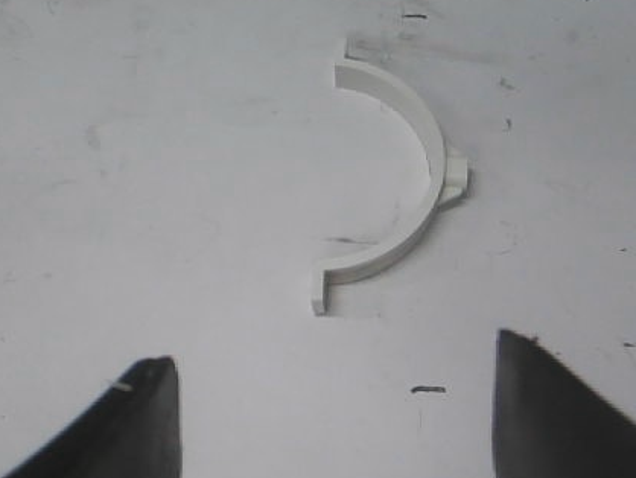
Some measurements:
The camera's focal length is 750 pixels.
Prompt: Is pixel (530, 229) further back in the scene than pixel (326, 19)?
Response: no

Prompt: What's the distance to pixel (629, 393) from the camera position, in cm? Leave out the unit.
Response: 33.9

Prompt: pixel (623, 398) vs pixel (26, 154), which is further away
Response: pixel (26, 154)

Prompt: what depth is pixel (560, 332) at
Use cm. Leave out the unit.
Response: 35.2

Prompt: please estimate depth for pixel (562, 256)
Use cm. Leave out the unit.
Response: 36.7

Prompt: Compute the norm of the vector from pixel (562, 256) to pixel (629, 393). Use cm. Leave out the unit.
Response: 6.9

